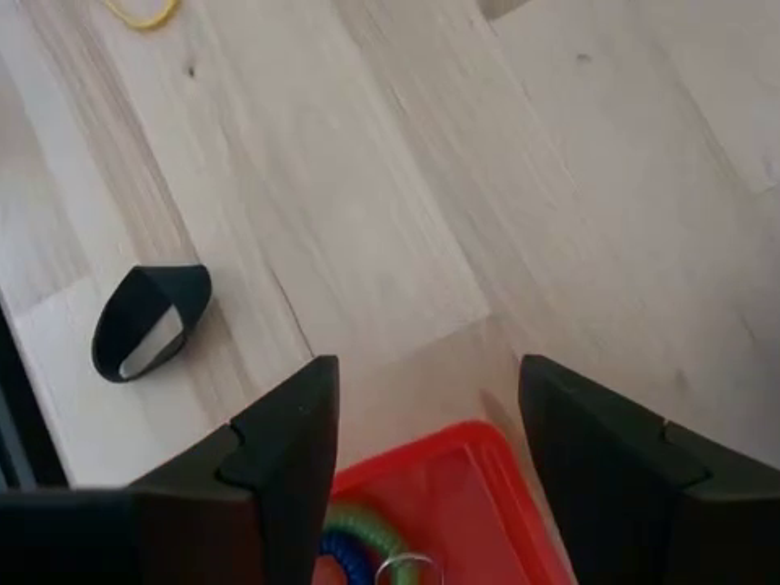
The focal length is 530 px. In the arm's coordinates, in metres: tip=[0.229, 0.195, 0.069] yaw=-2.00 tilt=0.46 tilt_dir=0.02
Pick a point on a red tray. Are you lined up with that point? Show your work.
Red tray: at (428, 478)
Where the gripper would land: (464, 353)
Offset right in the image ≈ -0.013 m
Offset up in the image ≈ -0.044 m
Image right, in the arm's axes = (cos(yaw), sin(yaw)) = (cos(-2.00), sin(-2.00)) = (-0.416, -0.909)
Image up, in the arm's axes = (-sin(yaw), cos(yaw)) = (0.909, -0.416)
Move = offset right × image right + offset up × image up = -0.013 × (-0.416, -0.909) + (-0.044) × (0.909, -0.416) = (-0.035, 0.030) m
New position = tip + move = (0.229, 0.195) + (-0.035, 0.030) = (0.194, 0.225) m
Length of the move = √((-0.035)² + 0.030²) = 0.046 m
Lined up (within 0.02 m)? 0.046 ≥ 0.02, so no
